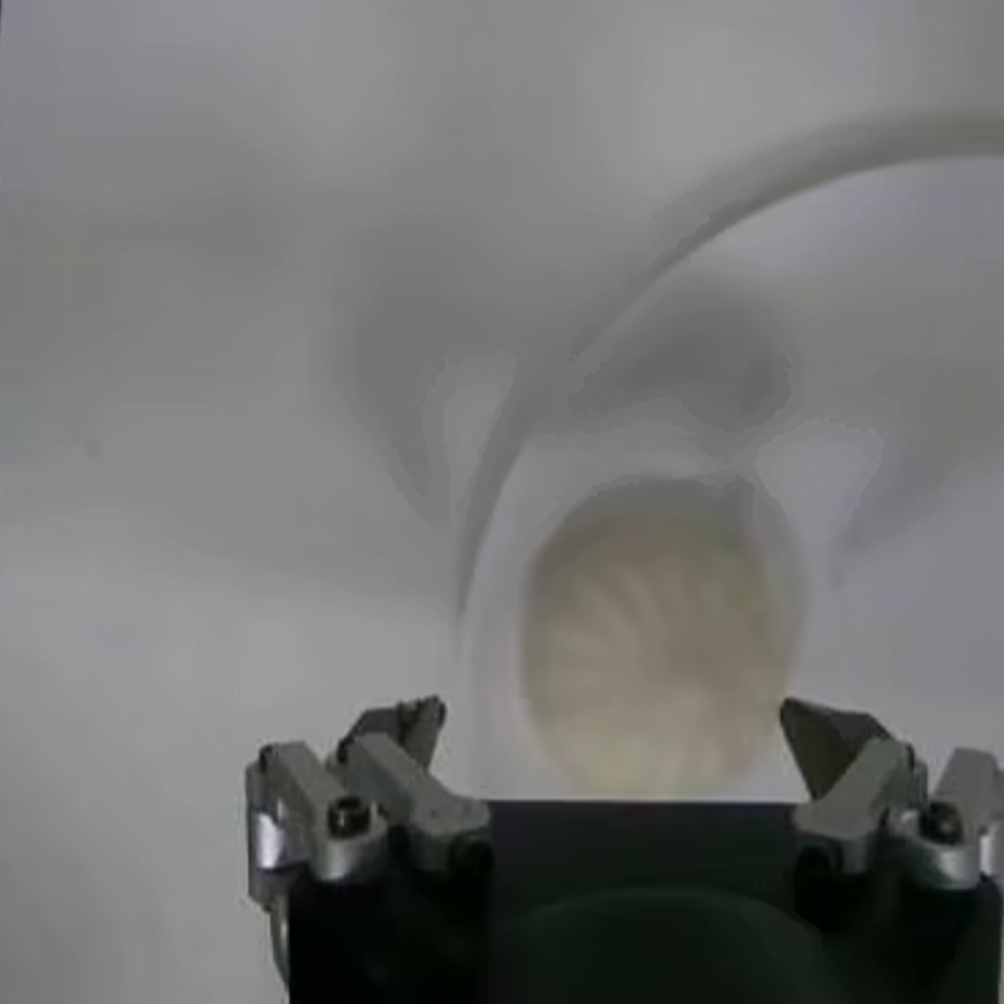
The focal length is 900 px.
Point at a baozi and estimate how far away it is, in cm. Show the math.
Location: (667, 634)
Endpoints: (521, 667), (774, 614)
Size in pixels = √((774 − 521)² + (667 − 614)²) = 258 px
Real size ≈ 8.3 cm
Distance from the camera = focal length × real size / size in pixels = 900 × 8.3 / 258 = 29.0 cm
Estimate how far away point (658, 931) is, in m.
0.133
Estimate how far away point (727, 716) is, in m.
0.290
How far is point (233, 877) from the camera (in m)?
0.296
